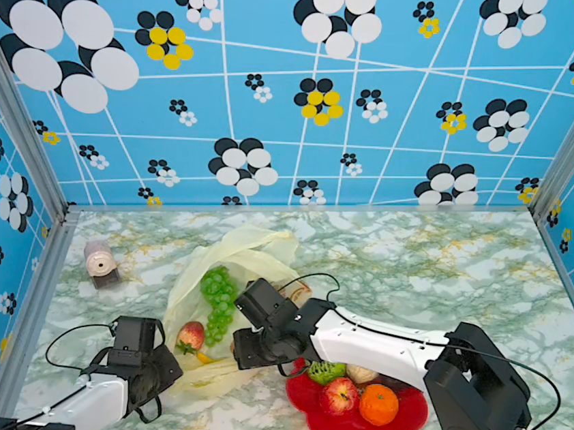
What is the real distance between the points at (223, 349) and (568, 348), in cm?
67.9
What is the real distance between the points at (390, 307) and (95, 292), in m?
0.624
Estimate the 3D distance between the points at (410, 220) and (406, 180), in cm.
9.9
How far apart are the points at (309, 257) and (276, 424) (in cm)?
39.3
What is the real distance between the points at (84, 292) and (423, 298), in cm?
72.5
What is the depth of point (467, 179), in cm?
120.0
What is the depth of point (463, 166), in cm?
119.0
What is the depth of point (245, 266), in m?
0.948
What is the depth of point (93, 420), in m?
0.572
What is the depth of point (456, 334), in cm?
55.5
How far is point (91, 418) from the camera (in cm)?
56.8
